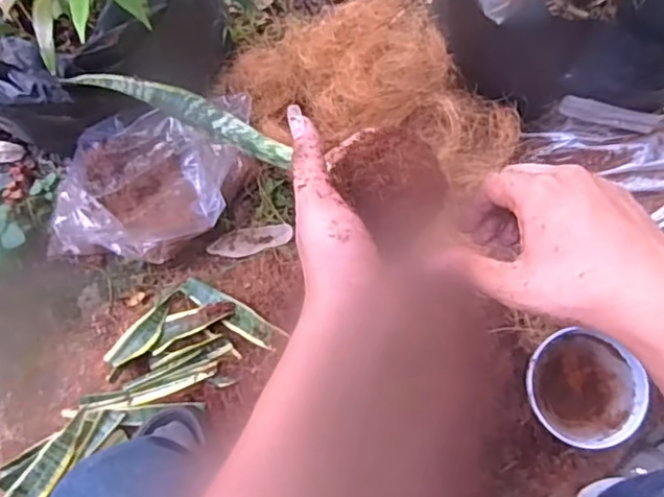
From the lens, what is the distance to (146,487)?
0.341 meters

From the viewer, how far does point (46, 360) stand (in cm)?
83.5

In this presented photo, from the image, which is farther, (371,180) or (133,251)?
(133,251)

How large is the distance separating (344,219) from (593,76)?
1.524ft

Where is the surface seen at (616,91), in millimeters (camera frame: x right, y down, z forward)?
(318, -175, 685)

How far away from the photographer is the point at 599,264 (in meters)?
0.318

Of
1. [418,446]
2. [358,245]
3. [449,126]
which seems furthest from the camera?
[418,446]

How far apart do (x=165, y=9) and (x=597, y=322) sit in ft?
2.088

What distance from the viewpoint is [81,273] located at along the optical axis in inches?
33.87

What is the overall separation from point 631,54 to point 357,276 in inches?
19.75

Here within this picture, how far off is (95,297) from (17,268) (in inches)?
4.79

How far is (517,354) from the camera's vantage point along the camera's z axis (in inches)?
31.00

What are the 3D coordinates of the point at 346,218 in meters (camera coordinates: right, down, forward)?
(0.008, -0.016, 0.337)

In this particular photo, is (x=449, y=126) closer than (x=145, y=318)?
Yes

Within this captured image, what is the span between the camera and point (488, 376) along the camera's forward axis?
2.578ft

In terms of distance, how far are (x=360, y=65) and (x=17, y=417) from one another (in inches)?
25.53

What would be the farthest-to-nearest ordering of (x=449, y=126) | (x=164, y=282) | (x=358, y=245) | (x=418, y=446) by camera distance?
1. (x=164, y=282)
2. (x=418, y=446)
3. (x=449, y=126)
4. (x=358, y=245)

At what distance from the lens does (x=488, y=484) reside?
2.574 feet

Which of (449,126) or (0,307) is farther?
(0,307)

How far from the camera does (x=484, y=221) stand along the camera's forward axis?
1.335 ft

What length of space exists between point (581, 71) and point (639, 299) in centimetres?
43.3

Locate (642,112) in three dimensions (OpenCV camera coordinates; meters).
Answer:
(0.364, -0.160, 0.719)

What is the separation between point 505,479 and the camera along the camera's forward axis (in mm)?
788
